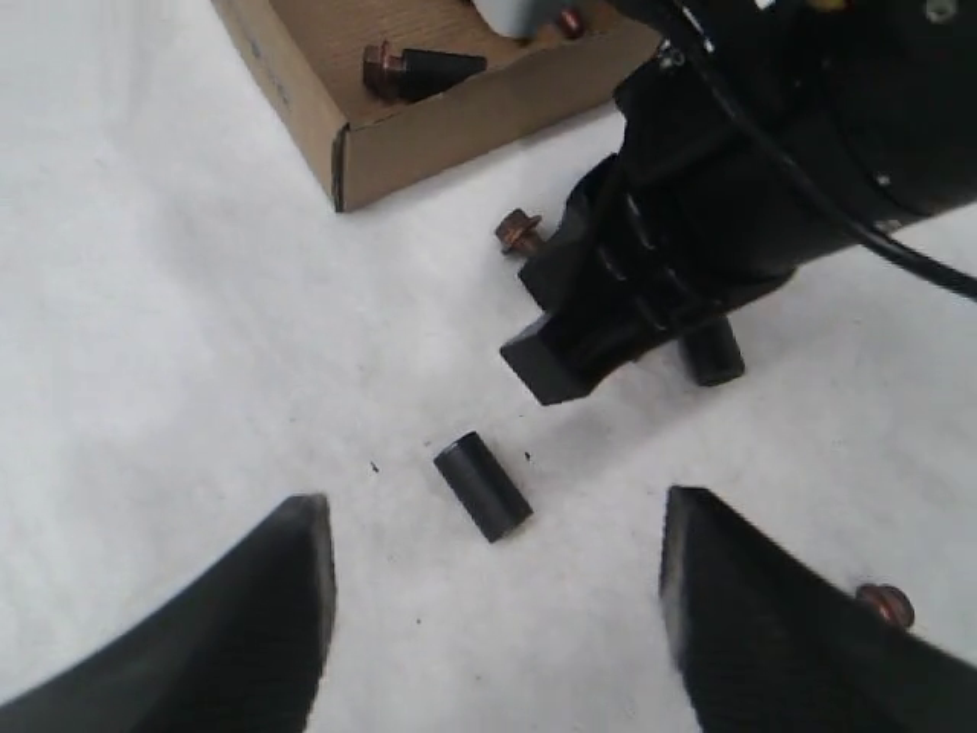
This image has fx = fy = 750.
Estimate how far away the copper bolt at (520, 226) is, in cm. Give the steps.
Actual size ≈ 1.6 cm
Edge pixels: (517, 252), (522, 210)
Apparent size = √((522 - 517)² + (252 - 210)²) = 42 px
Distance from the camera = focal length · actual size / apparent size = 750 · 1.6 / 42 = 28.6 cm
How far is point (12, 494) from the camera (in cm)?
22.7
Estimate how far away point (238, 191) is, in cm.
27.5
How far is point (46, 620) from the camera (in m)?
0.217
